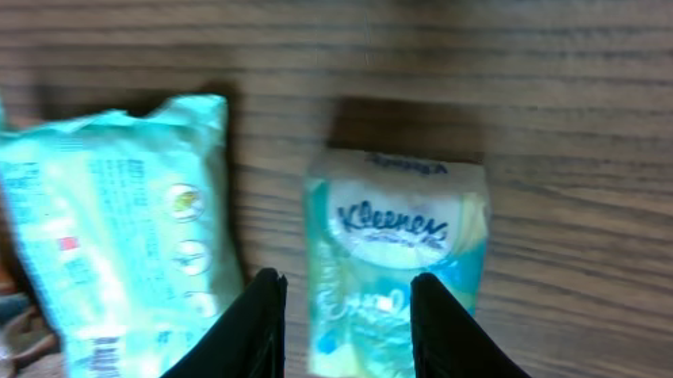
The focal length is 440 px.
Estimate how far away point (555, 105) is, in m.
0.132
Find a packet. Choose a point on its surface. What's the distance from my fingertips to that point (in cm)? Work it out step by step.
Where the fingertips would meet: at (359, 294), depth ≈ 9.5 cm
Packet: at (113, 176), depth ≈ 12.9 cm
Forward = object depth − fingertip depth = 12.9 − 9.5 = 3.4 cm
Right of the fingertips ≈ -7.3 cm
Down from the fingertips ≈ -2.2 cm
Straight-line distance = √(forward² + right² + down²) = √(3.4² + (-7.3)² + (-2.2)²) = 8.3 cm
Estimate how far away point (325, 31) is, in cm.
13.4
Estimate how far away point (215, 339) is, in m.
0.065
